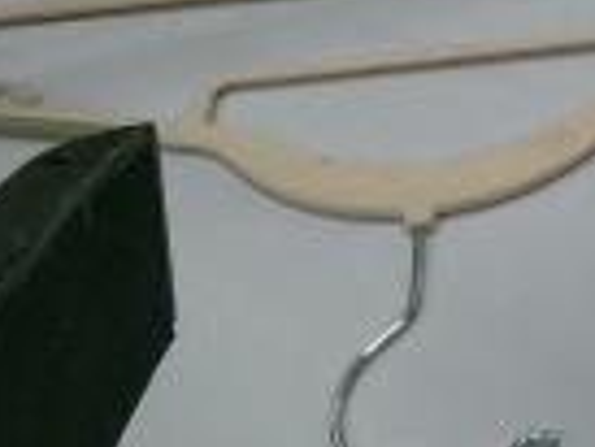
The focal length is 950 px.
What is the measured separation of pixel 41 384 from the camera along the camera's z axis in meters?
0.08

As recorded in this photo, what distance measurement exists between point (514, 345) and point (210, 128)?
127 mm

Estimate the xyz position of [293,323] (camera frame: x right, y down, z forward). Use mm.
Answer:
(0, 25, 250)

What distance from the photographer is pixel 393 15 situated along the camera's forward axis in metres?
0.33

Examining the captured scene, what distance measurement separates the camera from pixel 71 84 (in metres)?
0.35

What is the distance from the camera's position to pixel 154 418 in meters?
0.24

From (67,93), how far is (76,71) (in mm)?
11

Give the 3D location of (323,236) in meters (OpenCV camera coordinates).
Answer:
(0.008, 0.003, 0.267)

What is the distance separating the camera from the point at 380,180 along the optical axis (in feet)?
0.89

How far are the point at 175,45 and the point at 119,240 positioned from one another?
0.27 metres

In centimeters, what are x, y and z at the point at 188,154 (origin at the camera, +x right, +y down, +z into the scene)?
(-3.2, -2.2, 30.5)

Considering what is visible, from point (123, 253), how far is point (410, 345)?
0.15 meters

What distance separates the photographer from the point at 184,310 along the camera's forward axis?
0.866 feet

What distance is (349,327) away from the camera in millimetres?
244

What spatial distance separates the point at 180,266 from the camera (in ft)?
0.90

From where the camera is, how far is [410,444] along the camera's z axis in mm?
218
